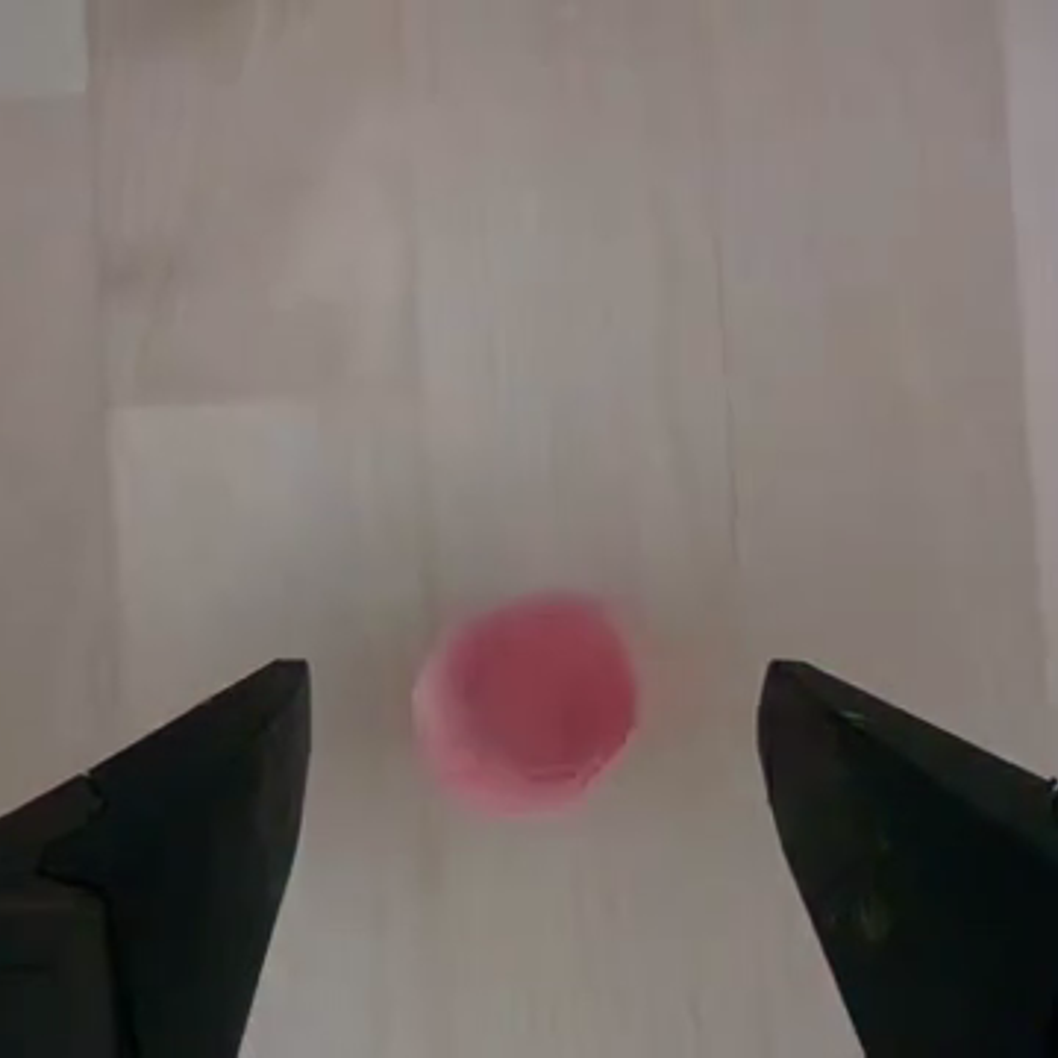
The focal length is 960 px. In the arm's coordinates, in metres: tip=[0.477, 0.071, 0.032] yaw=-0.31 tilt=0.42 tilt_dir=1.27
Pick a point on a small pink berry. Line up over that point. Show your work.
Small pink berry: pixel (527, 697)
Going straight down, the gripper lands at: (524, 680)
Gap right in the image ≈ 0.001 m
Gap up in the image ≈ -0.003 m
Image right, in the arm's axes = (cos(yaw), sin(yaw)) = (cos(-0.31), sin(-0.31)) = (0.952, -0.305)
Image up, in the arm's axes = (-sin(yaw), cos(yaw)) = (0.305, 0.952)
Move = gap right × image right + gap up × image up = 0.001 × (0.952, -0.305) + (-0.003) × (0.305, 0.952) = (0.000, -0.003) m
Target = tip + move = (0.477, 0.071) + (0.000, -0.003) = (0.477, 0.068) m
Distance to move = √(0.000² + (-0.003)²) = 0.003 m
Lined up before the move (within 0.02 m)? 0.003 < 0.02, so yes
